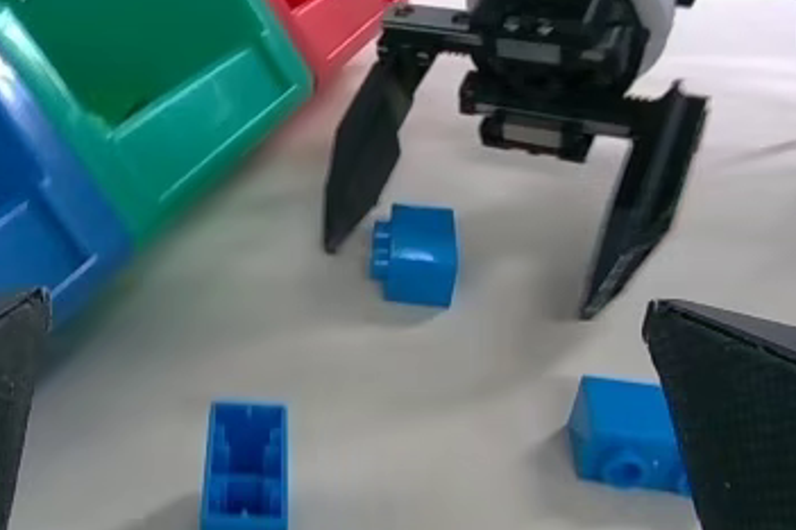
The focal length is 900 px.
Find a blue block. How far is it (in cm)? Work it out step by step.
Location: (246, 474)
Edges: (202, 494), (286, 494)
Size in pixels = 286 - 202 = 84 px
True size ≈ 1.6 cm
Depth = focal length × true size / size in pixels = 900 × 1.6 / 84 = 17.1 cm
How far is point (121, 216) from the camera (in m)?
0.22
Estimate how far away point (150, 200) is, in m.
0.23
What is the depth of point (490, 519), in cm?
19.4
